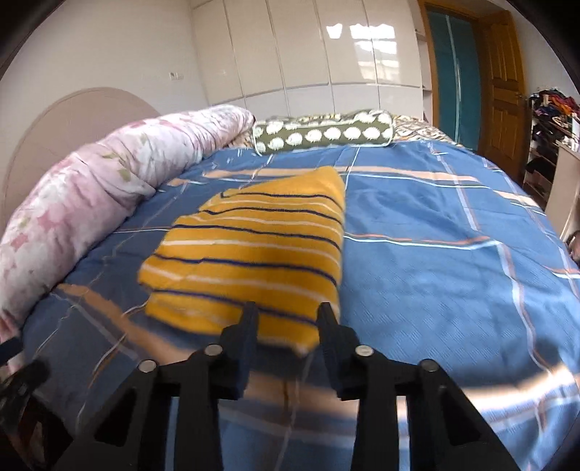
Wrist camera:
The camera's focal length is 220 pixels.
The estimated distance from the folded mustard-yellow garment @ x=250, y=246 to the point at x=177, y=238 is 4 inches.
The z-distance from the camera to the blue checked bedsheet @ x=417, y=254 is 9 inches.
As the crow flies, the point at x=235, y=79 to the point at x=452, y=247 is 91 inches.
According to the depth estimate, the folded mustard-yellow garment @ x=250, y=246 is 8 inches from the camera.
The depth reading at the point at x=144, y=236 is 15 inches.
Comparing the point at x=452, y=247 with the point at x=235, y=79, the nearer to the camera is the point at x=452, y=247.
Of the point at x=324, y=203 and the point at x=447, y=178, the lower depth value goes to the point at x=324, y=203.
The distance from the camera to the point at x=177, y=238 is 9 inches.
